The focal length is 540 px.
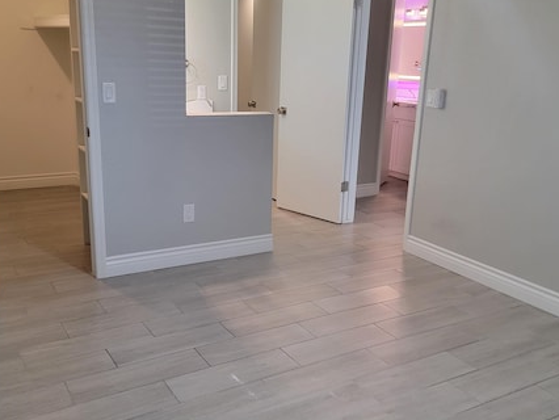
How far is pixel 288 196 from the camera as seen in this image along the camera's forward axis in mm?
5180

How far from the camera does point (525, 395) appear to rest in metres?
2.38

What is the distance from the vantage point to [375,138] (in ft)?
19.2

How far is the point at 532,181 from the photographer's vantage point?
10.7 ft

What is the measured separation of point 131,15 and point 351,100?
199cm

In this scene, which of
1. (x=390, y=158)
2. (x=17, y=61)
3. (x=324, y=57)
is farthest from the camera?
(x=390, y=158)

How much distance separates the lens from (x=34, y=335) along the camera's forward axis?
2.73 m

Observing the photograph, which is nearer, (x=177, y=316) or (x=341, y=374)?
(x=341, y=374)

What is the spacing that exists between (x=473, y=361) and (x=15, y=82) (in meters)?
4.95

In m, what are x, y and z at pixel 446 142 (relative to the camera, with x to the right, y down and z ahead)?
(1.16, -0.47, 3.76)

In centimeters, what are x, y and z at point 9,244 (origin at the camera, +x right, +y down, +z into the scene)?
(-199, 26, 402)

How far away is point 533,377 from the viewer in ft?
8.29

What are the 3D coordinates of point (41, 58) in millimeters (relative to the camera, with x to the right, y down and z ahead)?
(-2397, -1525, 5480)

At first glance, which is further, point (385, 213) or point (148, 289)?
point (385, 213)

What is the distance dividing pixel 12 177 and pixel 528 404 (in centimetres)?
516

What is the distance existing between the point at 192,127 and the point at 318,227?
1638 mm

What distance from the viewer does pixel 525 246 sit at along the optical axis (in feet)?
10.9

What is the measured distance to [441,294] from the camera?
342 centimetres

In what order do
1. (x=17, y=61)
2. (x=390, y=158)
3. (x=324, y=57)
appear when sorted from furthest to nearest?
(x=390, y=158) > (x=17, y=61) > (x=324, y=57)

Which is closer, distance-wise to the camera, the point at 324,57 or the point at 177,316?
the point at 177,316

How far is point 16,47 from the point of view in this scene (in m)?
5.34

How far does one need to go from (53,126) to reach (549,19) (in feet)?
15.3

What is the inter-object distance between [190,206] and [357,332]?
1.46 m
